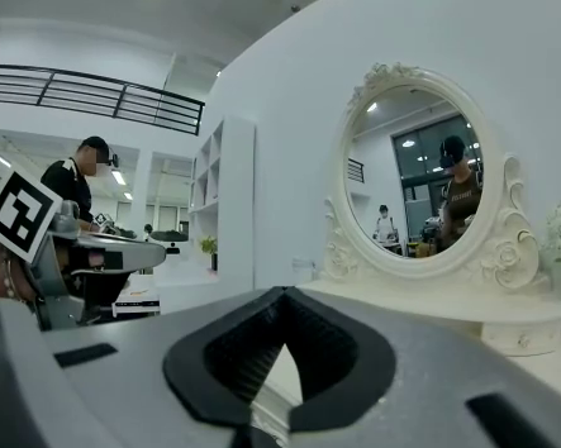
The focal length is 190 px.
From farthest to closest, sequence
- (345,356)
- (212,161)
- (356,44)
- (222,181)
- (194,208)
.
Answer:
1. (194,208)
2. (212,161)
3. (222,181)
4. (356,44)
5. (345,356)

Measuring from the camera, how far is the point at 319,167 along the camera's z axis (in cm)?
82.1

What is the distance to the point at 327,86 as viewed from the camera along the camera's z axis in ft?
2.52

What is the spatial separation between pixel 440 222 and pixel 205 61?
5.42 meters

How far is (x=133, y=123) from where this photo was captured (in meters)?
2.57

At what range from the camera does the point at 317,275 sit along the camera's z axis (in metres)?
0.79

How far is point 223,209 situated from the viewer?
1.19m

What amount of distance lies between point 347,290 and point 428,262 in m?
0.26

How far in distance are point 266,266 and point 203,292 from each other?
1.345ft

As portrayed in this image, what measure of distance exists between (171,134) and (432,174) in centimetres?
383.6

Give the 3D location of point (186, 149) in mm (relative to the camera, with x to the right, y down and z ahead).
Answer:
(-1754, -1330, 3148)

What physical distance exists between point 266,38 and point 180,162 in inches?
109.87

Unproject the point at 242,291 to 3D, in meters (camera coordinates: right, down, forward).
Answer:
(-0.248, 0.449, 1.235)

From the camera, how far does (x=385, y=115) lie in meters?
0.54

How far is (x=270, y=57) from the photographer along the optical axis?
49.74 inches

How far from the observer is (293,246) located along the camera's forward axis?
96.0cm

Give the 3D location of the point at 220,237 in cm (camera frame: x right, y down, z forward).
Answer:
(-37.0, 8.8, 117.1)

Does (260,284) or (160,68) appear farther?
(160,68)

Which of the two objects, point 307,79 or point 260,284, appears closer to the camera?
point 307,79

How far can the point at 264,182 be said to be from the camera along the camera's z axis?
1.21 m

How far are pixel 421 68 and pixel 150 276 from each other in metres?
1.94

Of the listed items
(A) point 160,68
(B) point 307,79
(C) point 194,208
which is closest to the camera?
(B) point 307,79

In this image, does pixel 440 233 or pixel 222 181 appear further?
pixel 222 181
